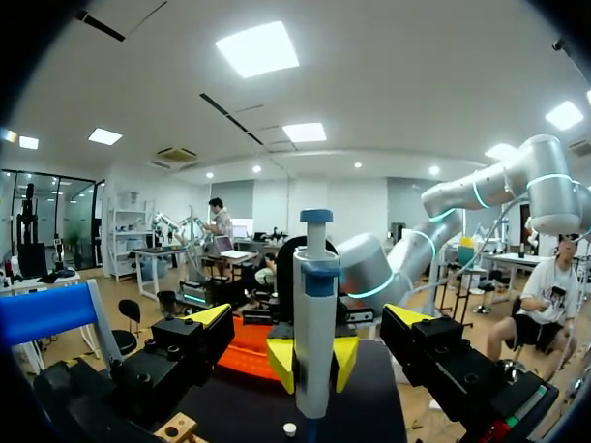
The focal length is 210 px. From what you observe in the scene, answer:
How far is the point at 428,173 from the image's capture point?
4.22 meters

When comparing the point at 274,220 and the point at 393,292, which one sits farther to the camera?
the point at 274,220

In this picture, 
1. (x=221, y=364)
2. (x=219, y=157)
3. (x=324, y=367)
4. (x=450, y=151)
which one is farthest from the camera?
(x=219, y=157)

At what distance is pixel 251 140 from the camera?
3351mm

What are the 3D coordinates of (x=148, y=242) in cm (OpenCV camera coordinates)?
(-368.5, 46.2, 415.9)

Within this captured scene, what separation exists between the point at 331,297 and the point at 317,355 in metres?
0.04

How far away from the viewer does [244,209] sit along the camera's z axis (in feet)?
19.25

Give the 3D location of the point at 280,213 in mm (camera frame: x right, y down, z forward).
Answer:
(-421, -224, 5592)

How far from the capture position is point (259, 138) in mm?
3294

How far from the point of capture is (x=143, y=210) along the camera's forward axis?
3.95m

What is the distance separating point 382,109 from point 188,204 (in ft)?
18.02

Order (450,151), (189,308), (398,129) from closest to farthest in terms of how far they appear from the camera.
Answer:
(189,308) → (398,129) → (450,151)

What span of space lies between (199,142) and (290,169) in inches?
92.97

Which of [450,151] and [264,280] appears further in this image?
[450,151]

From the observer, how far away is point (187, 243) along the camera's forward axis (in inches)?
103.98

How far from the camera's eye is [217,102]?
6.862 ft

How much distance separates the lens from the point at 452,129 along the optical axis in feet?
7.13

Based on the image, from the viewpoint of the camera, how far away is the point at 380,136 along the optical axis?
117.46 inches

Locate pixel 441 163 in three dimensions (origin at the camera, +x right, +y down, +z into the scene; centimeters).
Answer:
(304.6, -126.7, 341.1)

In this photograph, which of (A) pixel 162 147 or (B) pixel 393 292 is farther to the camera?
(A) pixel 162 147

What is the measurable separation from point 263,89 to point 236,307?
275.0 cm

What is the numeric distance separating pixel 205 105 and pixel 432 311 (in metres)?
3.69

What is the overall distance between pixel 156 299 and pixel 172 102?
2.72 meters
